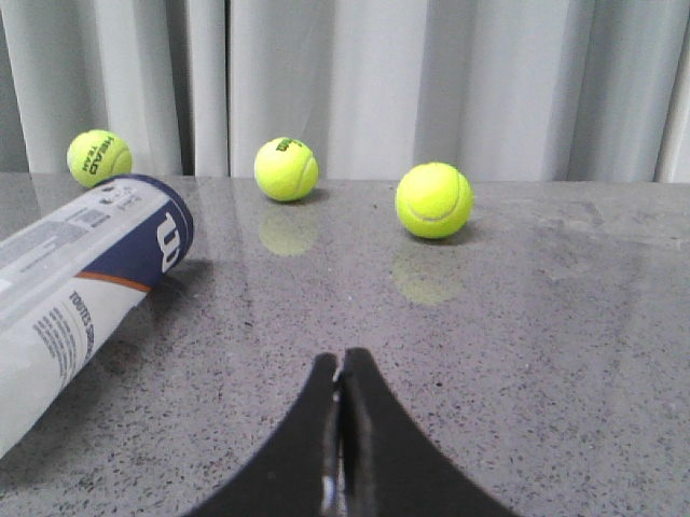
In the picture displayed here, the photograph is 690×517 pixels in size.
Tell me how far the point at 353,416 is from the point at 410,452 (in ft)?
0.051

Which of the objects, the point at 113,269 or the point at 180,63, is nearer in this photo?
the point at 113,269

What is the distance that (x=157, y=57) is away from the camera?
63.3cm

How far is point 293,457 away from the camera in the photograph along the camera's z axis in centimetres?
7.4

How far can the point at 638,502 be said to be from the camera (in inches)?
8.25

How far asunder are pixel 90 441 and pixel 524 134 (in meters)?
0.574

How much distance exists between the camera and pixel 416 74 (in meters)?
0.618

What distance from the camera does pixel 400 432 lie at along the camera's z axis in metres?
0.081

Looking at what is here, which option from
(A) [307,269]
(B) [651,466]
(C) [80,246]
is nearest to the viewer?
(B) [651,466]

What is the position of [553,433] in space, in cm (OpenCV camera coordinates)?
(9.7, 8.6, 24.5)

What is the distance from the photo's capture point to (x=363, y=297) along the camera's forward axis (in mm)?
367

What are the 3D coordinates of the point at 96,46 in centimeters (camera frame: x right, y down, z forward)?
(-29.1, -23.7, 63.7)

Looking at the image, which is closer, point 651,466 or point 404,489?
point 404,489

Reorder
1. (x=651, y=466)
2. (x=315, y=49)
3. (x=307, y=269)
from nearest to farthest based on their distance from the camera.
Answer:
1. (x=651, y=466)
2. (x=307, y=269)
3. (x=315, y=49)

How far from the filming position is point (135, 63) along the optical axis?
62.6 centimetres

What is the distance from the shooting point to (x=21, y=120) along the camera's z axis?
67.5 centimetres

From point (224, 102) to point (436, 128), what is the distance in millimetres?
260

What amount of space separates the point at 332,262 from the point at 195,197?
0.237 metres

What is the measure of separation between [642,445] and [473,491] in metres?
0.217

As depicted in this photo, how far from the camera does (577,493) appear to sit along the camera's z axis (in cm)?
21.3

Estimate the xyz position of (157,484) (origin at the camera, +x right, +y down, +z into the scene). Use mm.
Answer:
(-74, 97, 217)

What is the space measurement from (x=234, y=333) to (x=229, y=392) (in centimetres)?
5.8

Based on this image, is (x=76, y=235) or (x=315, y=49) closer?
(x=76, y=235)
